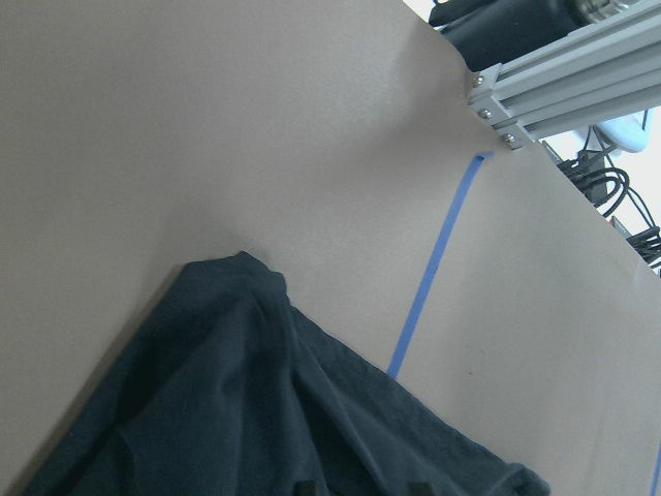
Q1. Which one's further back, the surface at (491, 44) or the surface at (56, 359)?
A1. The surface at (491, 44).

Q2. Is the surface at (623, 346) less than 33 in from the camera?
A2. Yes.

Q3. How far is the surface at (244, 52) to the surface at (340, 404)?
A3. 8.7 in.

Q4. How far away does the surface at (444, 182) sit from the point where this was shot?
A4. 14.5 in.

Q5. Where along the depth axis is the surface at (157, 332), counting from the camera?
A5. 9.5 in.

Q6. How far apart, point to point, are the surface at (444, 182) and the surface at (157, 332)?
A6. 9.3 in.

